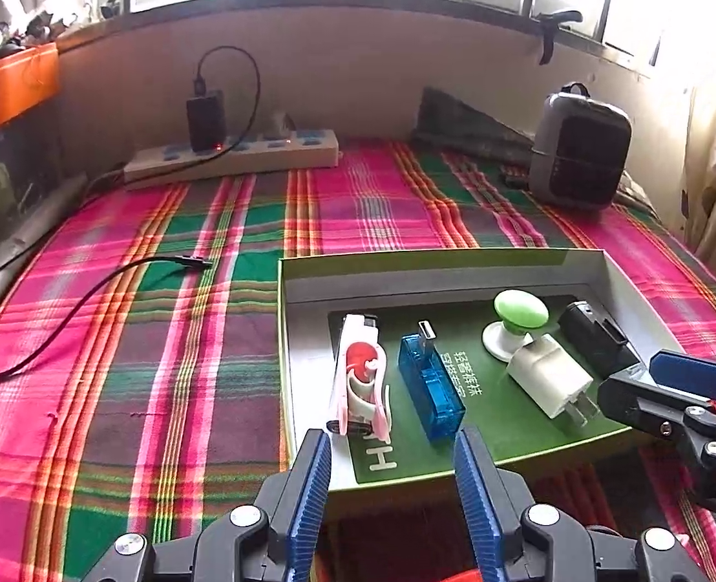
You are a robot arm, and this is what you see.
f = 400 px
Is the camera closer to the surface at <523, 413> than to the surface at <320, 323>? Reply YES or NO.

YES

What depth does the camera see the surface at <648, 307> at? Give it in m. Just the number.

0.224

Between the surface at <456, 414> and the surface at <648, 307>, what's the distance? Give it in m. Just the number.

0.171

Could you estimate how much farther the surface at <309, 157> is from the camera than the surface at <456, 414>? Give it in m. Just the number.

0.266

What's the distance from my viewpoint to the surface at <466, 327>? Give it in m. Just the number.

0.246

quick q: the surface at <190, 369> under 0.17 metres from the cam? Reply YES or NO.

NO

